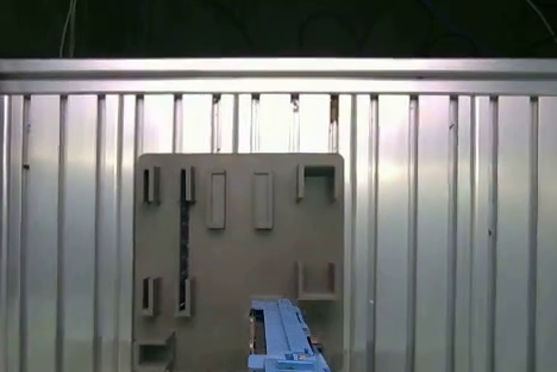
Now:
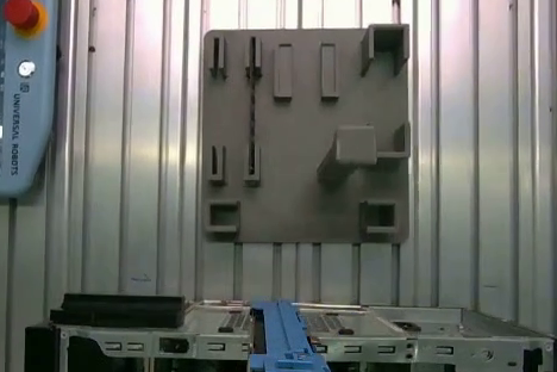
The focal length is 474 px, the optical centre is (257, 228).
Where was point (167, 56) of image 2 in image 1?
[101, 179]
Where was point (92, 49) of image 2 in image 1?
[26, 168]
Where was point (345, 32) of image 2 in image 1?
[280, 158]
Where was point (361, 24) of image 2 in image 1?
[298, 146]
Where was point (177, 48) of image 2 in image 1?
[111, 171]
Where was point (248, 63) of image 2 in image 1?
[179, 196]
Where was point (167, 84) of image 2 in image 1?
[101, 208]
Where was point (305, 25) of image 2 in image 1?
[240, 148]
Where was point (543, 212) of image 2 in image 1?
[480, 342]
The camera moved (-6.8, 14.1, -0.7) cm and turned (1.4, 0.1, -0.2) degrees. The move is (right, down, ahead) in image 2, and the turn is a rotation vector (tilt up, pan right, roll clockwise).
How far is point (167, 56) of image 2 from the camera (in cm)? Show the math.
Same point in image 1: (101, 179)
Lens distortion: small
Without the rotation = (101, 179) rotated by (-1.4, -0.1, 0.2) degrees = (101, 190)
Disparity in y = 190 − 56 = 134 px
Pixels from centre = 190 − 228 = -38 px
Depth = (focal length × move down − pixels from centre × move ahead) ÷ disparity = (474 × 14.1 − (-38) × (-0.7)) ÷ 134 = (6683.4 − 26.6) ÷ 134 = 6656.8 ÷ 134 = 49.7 cm
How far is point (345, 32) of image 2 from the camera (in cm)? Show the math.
Same point in image 1: (280, 158)
Lens distortion: small
Without the rotation = (280, 158) rotated by (-1.4, -0.1, 0.2) degrees = (279, 170)
Disparity in y = 170 − 32 = 138 px
Pixels from centre = 170 − 228 = -58 px
Depth = (focal length × move down − pixels from centre × move ahead) ÷ disparity = (474 × 14.1 − (-58) × (-0.7)) ÷ 138 = (6683.4 − 40.6) ÷ 138 = 6642.8 ÷ 138 = 48.1 cm
